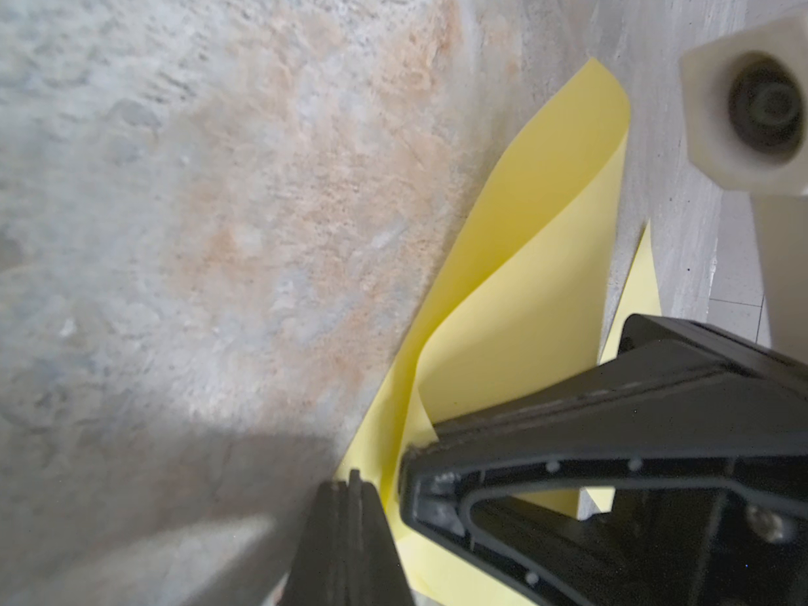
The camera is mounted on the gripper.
### I need the approach-axis distance from the fingertips to the paper at (506, 325). A rough figure will do.
3 centimetres.

### Is the paper at (506, 325) left or right of the robot hand?
Right.

### In the image seen by the wrist camera, must the arm shift upward or downward to aim at the paper at (506, 325)?
Up.

